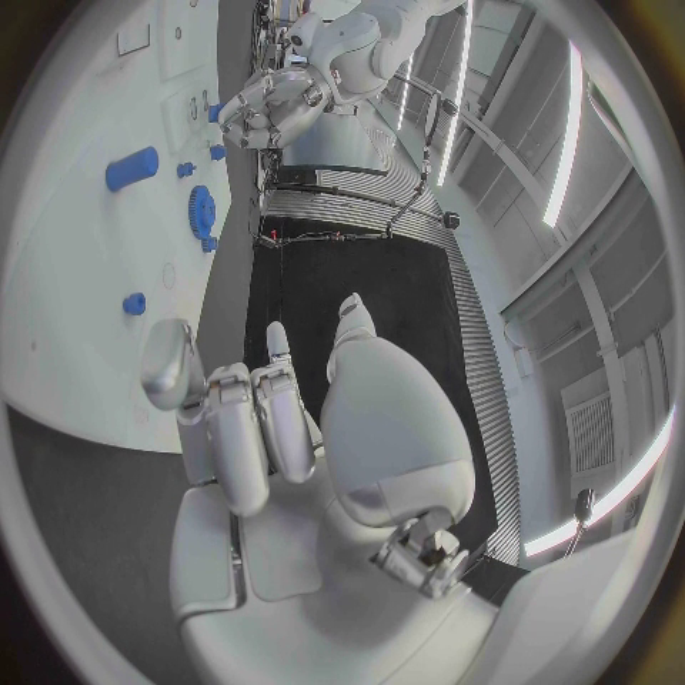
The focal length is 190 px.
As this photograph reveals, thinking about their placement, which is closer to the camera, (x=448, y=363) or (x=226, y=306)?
(x=226, y=306)

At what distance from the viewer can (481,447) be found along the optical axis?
106.0cm

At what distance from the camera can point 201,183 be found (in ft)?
0.681

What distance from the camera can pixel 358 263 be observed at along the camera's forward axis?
3.795 ft

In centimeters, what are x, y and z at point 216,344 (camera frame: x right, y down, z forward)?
(-23.3, 0.2, 33.2)

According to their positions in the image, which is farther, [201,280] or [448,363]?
[448,363]

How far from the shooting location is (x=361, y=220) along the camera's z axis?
1.202m

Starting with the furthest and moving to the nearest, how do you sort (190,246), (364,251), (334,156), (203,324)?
1. (364,251)
2. (334,156)
3. (203,324)
4. (190,246)

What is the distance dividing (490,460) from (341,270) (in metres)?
1.507

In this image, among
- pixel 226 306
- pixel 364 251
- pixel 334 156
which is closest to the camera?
pixel 226 306

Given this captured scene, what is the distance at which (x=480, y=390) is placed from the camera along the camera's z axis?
119.3cm

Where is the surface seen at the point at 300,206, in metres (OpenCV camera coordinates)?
(-0.232, -0.713, 1.116)

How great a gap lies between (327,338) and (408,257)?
835 mm

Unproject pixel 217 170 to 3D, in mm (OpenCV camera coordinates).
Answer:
(-210, -246, 251)

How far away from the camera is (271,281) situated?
97.2 centimetres

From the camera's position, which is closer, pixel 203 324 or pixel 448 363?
pixel 203 324

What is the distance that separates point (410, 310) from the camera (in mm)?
1178

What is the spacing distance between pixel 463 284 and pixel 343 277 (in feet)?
3.779

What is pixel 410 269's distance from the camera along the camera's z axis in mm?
1282

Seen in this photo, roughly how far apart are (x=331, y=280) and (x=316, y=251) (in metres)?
0.179

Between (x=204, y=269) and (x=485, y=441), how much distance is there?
167.7 cm

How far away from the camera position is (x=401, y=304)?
3.835 ft

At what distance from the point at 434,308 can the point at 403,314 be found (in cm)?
30.1
